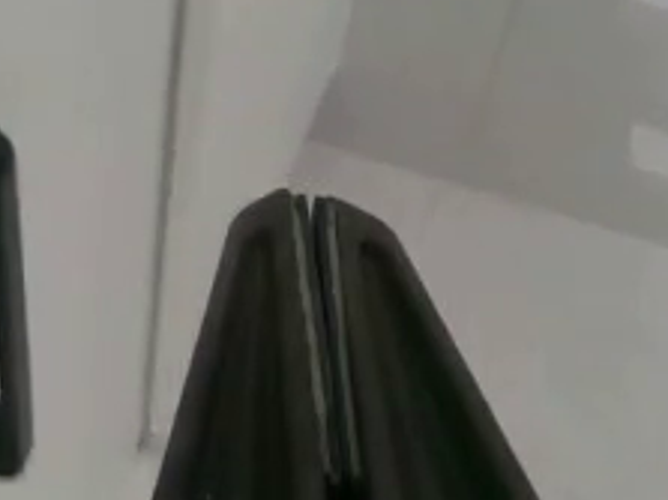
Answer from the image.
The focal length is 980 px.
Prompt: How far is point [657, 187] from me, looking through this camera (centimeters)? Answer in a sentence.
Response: The z-distance from the camera to point [657, 187] is 114.0 cm.

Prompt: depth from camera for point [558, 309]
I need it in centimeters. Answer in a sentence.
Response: The z-distance from the camera to point [558, 309] is 114.8 cm.

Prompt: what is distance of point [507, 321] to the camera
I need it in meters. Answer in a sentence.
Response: The distance between the lens and point [507, 321] is 1.116 m.

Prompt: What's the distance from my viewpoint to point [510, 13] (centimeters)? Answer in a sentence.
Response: From the viewpoint of this photo, point [510, 13] is 104.9 cm away.

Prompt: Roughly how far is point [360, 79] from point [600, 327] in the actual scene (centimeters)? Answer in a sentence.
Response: distance from point [360, 79] to point [600, 327] is roughly 39.4 cm

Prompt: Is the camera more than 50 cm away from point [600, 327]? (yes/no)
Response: Yes

